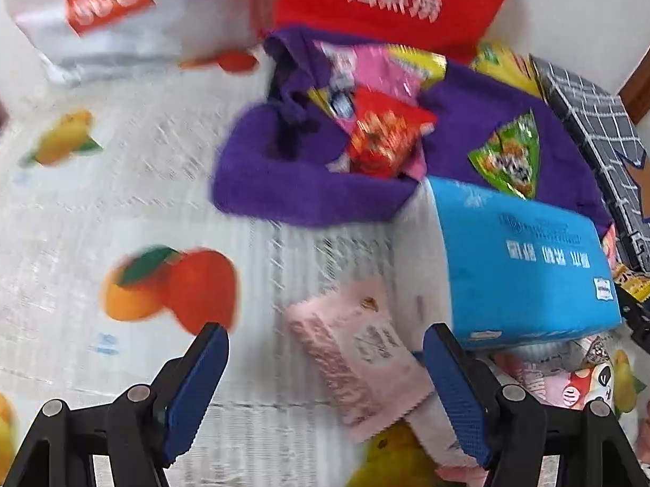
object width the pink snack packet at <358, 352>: 1.7 inches
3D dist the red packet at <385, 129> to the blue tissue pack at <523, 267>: 4.7 inches
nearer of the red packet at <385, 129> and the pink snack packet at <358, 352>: the pink snack packet
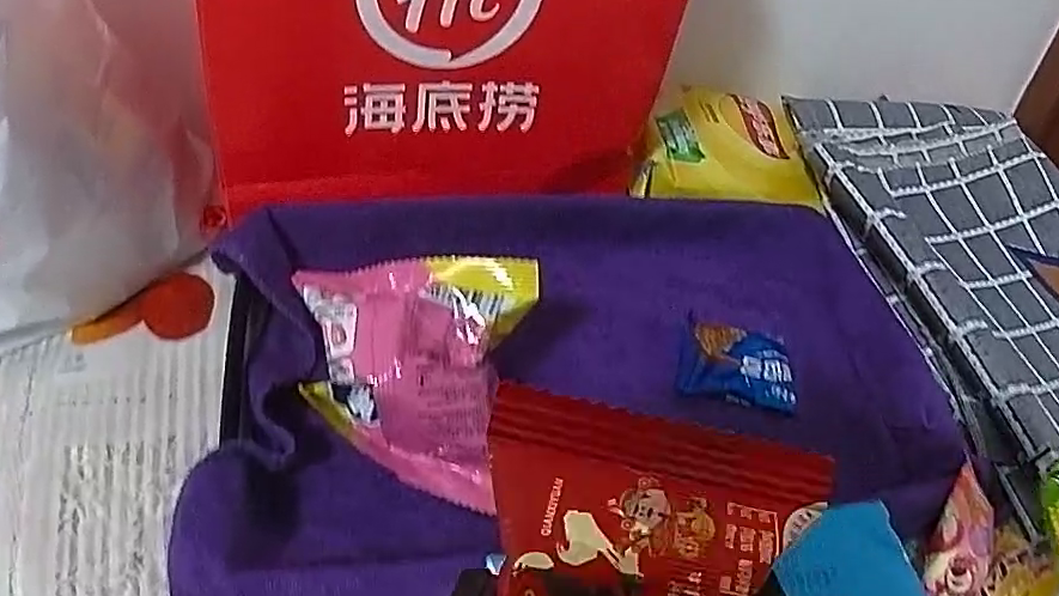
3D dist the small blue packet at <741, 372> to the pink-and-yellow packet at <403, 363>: 6.6 inches
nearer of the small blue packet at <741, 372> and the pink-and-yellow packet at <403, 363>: the pink-and-yellow packet
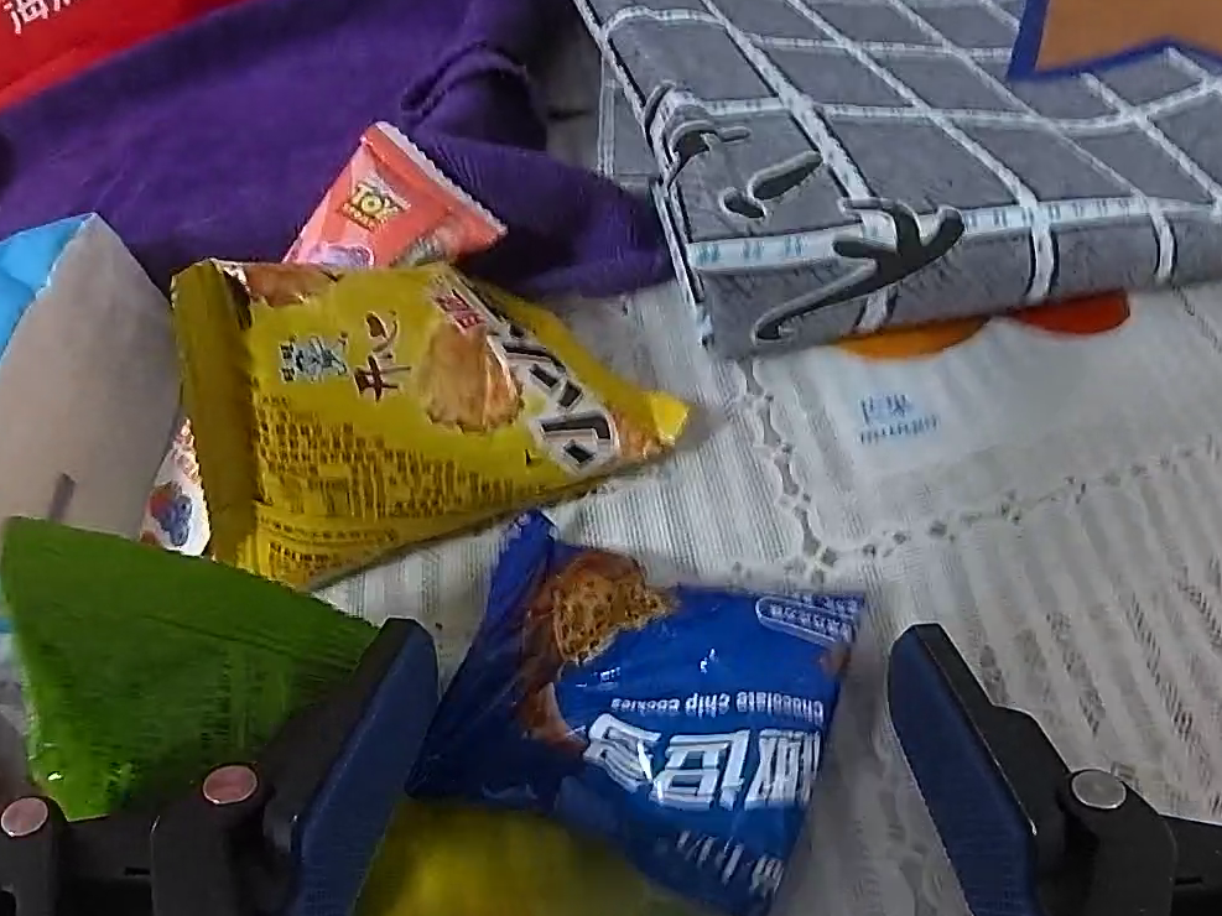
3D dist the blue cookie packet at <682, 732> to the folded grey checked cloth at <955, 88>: 6.9 inches
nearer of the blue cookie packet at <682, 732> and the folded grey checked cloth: the blue cookie packet
